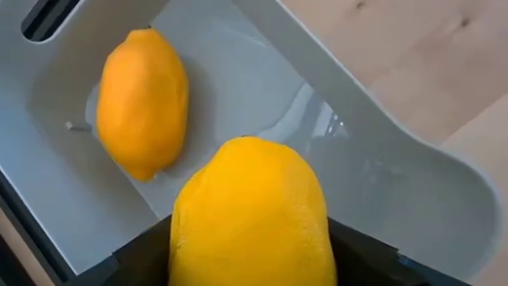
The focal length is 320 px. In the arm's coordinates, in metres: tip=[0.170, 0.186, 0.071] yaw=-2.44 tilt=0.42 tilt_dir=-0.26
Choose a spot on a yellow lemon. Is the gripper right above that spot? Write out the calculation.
Yellow lemon: at (254, 281)
Where the gripper would land: (245, 233)
Error right in the image ≈ 0.009 m
Error up in the image ≈ -0.002 m
Image right, in the arm's axes = (cos(yaw), sin(yaw)) = (cos(-2.44), sin(-2.44)) = (-0.764, -0.645)
Image up, in the arm's axes = (-sin(yaw), cos(yaw)) = (0.645, -0.764)
Move = error right × image right + error up × image up = 0.009 × (-0.764, -0.645) + (-0.002) × (0.645, -0.764) = (-0.008, -0.004) m
Target = tip + move = (0.170, 0.186) + (-0.008, -0.004) = (0.162, 0.182) m
Distance to move = √((-0.008)² + (-0.004)²) = 0.009 m
Lined up (within 0.02 m)? 0.009 < 0.02, so yes
